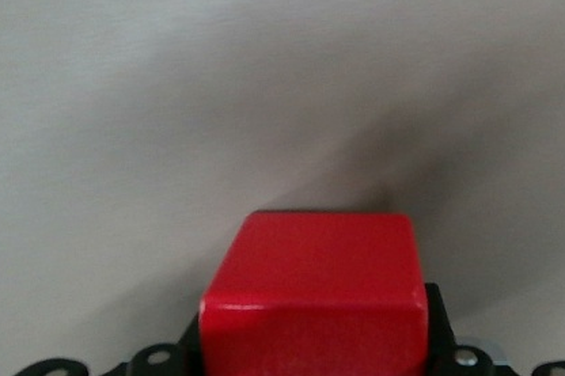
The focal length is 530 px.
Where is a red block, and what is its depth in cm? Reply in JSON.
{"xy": [314, 306], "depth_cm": 10.9}
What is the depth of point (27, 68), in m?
0.138
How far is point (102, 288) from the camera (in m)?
0.152
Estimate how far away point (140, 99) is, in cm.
14.2
